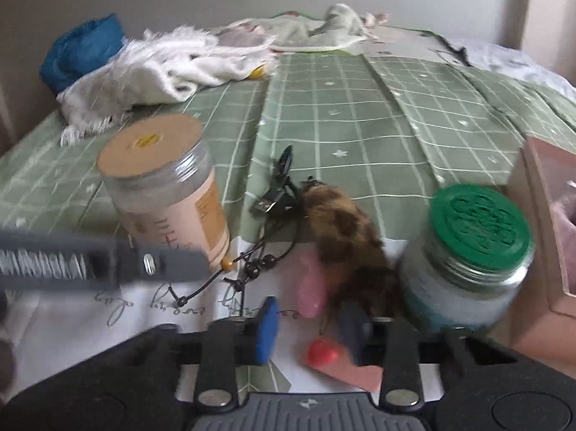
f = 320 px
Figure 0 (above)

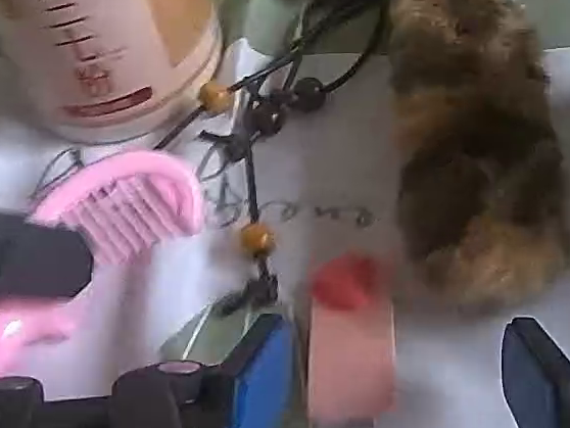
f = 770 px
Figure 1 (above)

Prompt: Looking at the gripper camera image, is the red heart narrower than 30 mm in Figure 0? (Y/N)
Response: Y

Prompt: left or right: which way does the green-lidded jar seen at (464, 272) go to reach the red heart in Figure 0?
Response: left

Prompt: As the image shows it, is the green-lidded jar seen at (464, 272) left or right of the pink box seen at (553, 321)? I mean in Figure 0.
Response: left

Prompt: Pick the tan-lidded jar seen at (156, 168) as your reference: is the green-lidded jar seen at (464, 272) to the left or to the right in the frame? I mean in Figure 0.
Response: right

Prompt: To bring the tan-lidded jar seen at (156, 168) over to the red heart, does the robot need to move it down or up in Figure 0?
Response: down

